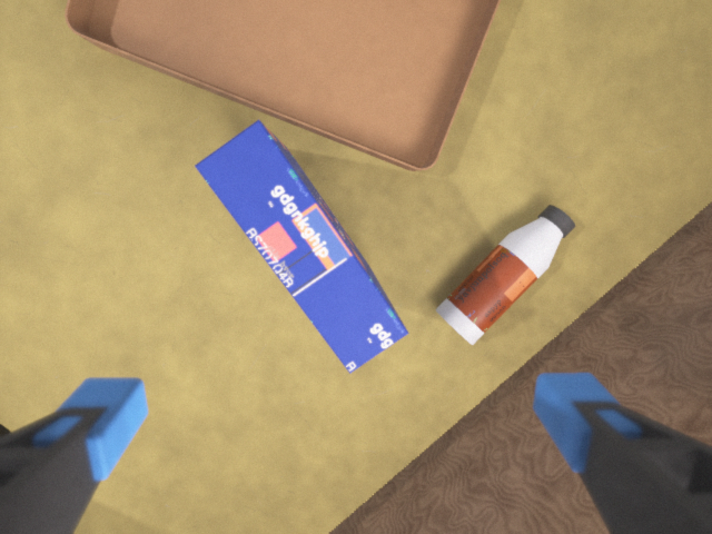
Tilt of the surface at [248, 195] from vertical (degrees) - 90 deg
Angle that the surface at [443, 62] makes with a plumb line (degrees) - 90 deg
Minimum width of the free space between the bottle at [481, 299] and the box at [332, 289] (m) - 0.07 meters
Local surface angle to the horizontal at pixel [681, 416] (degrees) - 90 deg
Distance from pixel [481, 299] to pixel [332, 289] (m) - 0.21 meters
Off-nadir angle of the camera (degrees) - 11 deg
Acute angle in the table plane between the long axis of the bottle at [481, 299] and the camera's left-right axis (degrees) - 47 deg
